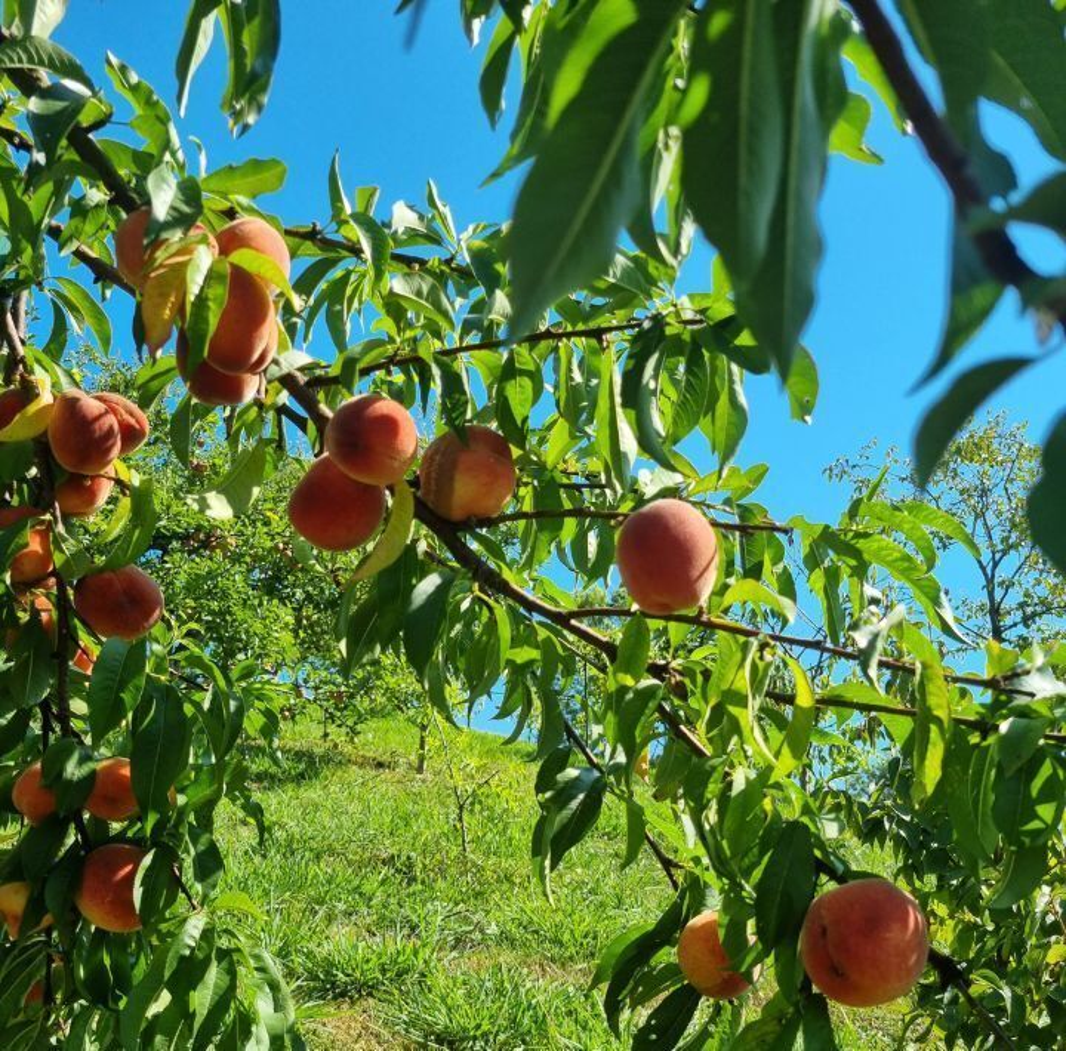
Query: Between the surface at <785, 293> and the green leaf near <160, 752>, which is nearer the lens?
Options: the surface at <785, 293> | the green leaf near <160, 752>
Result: the surface at <785, 293>
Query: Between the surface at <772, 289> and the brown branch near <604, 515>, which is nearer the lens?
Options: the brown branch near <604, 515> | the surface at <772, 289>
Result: the surface at <772, 289>
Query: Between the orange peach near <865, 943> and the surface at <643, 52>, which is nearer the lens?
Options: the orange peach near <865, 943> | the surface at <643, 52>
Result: the surface at <643, 52>
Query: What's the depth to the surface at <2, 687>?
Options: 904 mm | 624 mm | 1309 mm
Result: 1309 mm
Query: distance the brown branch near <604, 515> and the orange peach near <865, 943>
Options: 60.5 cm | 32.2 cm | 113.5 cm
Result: 32.2 cm
